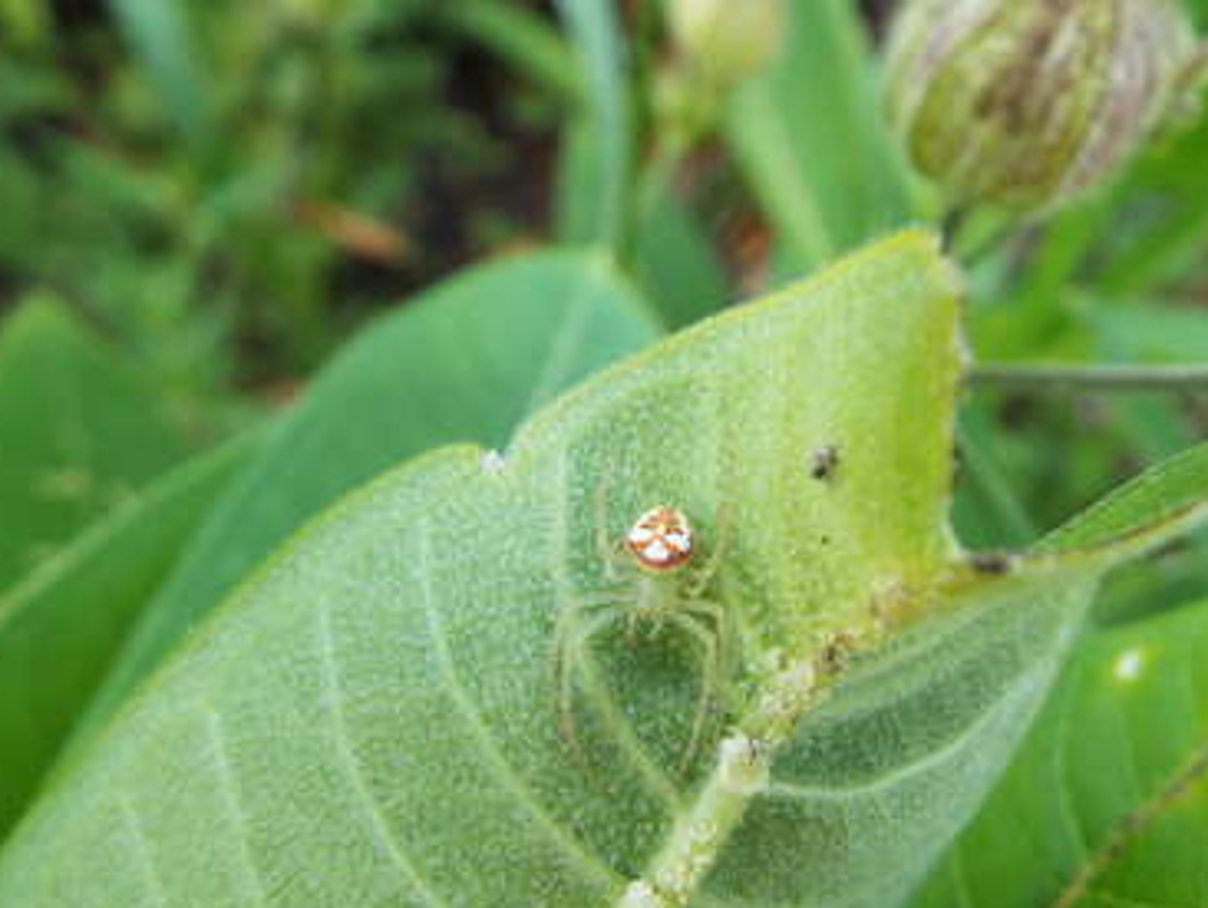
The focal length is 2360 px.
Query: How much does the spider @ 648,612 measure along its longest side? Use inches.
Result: roughly 0.6 in
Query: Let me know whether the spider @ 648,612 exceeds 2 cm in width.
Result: no
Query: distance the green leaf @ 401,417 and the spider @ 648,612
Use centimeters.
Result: roughly 7.4 cm
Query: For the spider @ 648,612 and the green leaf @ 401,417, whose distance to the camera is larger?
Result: the green leaf
